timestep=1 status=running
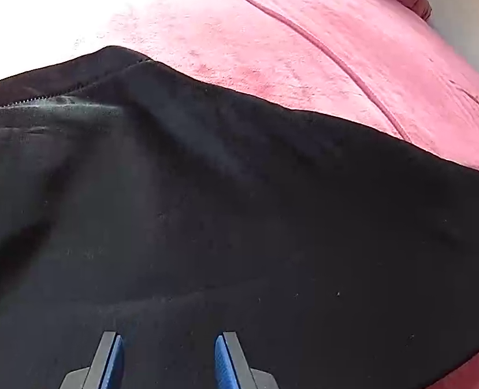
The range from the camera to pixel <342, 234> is 0.212 m.
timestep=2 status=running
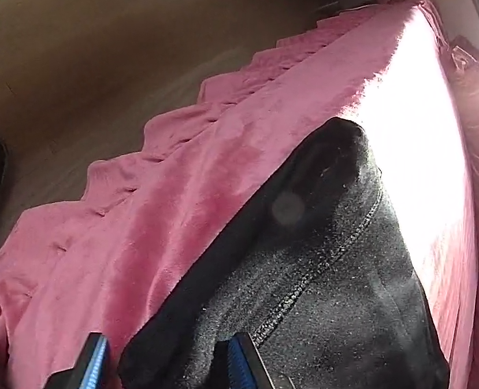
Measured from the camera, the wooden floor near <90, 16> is 0.675 m away.
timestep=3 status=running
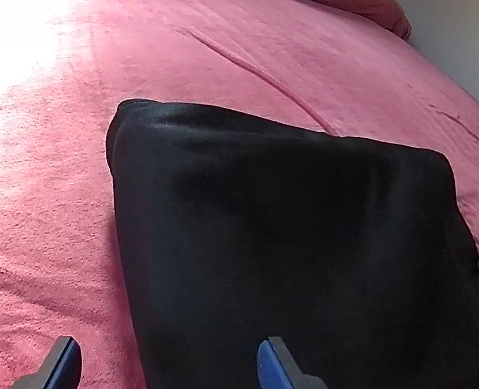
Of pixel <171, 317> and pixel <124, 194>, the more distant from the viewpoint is pixel <124, 194>.
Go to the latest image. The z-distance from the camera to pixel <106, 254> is 0.236 m.
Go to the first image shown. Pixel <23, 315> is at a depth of 0.123 m.
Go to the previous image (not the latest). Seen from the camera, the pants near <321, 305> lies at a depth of 0.170 m.
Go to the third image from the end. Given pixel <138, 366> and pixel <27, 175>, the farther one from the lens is pixel <27, 175>.
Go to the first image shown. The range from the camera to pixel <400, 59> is 0.568 m.
